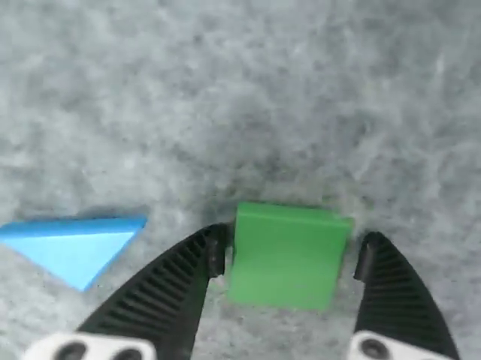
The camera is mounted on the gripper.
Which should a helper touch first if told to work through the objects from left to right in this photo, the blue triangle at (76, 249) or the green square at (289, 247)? the blue triangle
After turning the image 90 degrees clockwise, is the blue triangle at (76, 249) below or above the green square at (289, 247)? above
